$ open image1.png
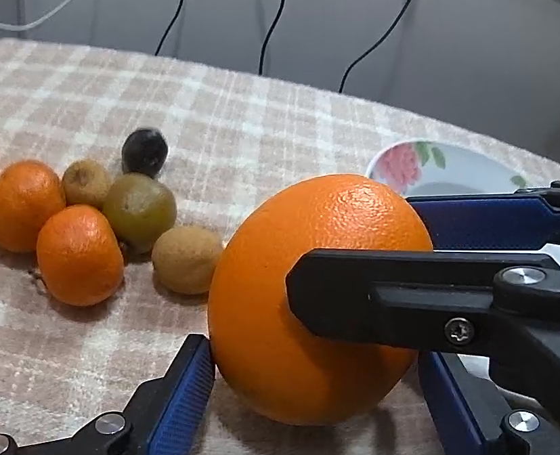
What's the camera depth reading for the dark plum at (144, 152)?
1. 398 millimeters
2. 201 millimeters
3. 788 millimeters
2

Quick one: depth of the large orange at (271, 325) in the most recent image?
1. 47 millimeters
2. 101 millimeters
2

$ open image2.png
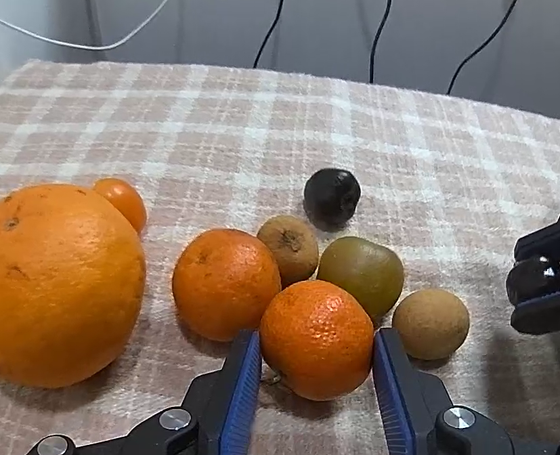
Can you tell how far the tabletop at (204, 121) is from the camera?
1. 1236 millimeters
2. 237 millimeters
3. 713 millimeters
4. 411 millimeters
2

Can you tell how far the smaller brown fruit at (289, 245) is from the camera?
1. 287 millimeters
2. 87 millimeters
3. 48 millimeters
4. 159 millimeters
4

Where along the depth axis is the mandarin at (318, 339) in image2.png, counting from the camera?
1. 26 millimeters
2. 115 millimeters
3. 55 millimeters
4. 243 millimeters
2

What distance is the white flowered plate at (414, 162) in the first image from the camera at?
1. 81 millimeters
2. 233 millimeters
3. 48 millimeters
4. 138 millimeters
2

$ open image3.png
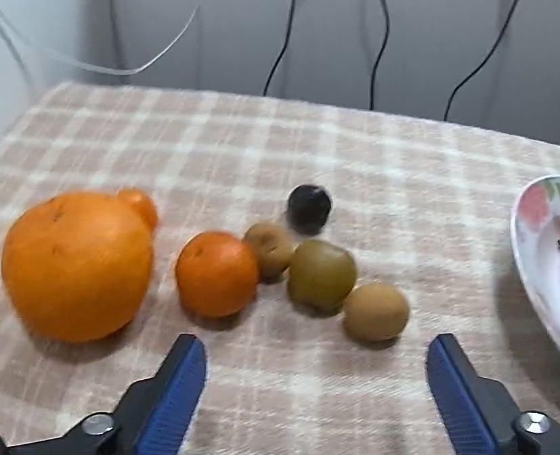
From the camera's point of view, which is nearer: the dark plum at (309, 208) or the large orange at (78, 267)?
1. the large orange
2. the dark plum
1

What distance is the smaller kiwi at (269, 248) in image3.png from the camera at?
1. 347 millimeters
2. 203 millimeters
2

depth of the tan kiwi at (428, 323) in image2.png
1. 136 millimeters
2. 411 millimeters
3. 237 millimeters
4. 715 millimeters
1

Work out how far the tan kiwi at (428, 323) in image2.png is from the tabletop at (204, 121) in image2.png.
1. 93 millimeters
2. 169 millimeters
2

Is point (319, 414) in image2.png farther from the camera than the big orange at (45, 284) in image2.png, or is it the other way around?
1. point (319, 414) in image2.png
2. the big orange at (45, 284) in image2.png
1

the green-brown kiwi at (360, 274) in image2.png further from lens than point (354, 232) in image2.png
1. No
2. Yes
1

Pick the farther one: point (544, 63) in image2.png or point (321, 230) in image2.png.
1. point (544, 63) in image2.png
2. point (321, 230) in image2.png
1

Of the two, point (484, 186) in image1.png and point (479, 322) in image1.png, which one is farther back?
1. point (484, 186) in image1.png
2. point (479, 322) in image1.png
1

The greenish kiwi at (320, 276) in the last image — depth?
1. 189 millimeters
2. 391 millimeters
1

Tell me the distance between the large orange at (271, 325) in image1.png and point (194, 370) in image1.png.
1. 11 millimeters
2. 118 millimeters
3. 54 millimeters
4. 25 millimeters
4

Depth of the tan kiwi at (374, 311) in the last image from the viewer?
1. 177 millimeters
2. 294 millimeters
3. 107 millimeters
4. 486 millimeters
1

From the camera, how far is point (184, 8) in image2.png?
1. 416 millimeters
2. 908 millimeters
1

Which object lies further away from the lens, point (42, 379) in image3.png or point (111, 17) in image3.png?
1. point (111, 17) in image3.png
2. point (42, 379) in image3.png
1

